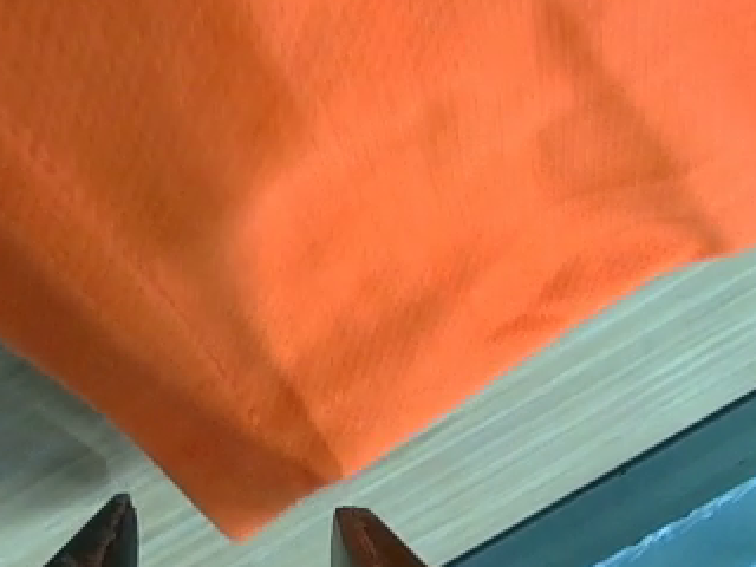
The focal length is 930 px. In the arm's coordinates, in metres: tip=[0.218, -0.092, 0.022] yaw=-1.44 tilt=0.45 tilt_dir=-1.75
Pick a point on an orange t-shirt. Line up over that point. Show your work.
Orange t-shirt: at (275, 128)
Going straight down, the gripper lands at: (239, 513)
Offset right in the picture ≈ 0.008 m
Offset up in the picture ≈ 0.071 m
Picture right, in the arm's axes = (cos(yaw), sin(yaw)) = (cos(-1.44), sin(-1.44)) = (0.130, -0.991)
Picture up, in the arm's axes = (-sin(yaw), cos(yaw)) = (0.991, 0.130)
Move = offset right × picture right + offset up × picture up = 0.008 × (0.130, -0.991) + 0.071 × (0.991, 0.130) = (0.071, 0.001) m
New position = tip + move = (0.218, -0.092) + (0.071, 0.001) = (0.289, -0.091) m
Distance to move = √(0.071² + 0.001²) = 0.071 m
Lined up before the move (within 0.02 m)? 0.071 ≥ 0.02, so no
